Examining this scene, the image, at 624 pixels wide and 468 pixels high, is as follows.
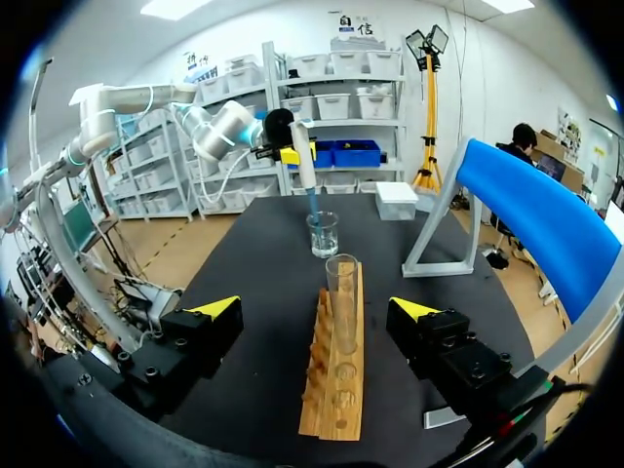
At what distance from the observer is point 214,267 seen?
0.441 m

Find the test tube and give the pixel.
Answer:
(342, 296)

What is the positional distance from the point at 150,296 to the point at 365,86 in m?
2.460

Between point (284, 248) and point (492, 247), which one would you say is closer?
point (284, 248)

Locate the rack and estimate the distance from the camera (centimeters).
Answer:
[332,400], 13.9 centimeters

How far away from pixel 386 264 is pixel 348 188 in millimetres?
1586

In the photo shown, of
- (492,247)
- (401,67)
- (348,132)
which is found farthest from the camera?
(348,132)

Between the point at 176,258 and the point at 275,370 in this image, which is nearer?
the point at 275,370

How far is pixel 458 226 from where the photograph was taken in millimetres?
483

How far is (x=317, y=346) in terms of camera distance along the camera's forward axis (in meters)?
0.257

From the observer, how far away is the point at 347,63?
1.318 metres

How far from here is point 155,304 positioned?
815 mm

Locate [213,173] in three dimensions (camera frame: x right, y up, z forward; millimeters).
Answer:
(-1173, 621, 2079)

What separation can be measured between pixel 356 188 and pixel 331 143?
57.3 centimetres

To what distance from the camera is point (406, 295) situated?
12.94 inches

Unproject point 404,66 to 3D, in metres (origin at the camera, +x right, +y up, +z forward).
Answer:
(0.757, 1.384, 1.246)

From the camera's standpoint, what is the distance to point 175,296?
91.5 cm

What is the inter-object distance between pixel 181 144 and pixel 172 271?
1.354 m

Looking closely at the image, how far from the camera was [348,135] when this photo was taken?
6.950 ft
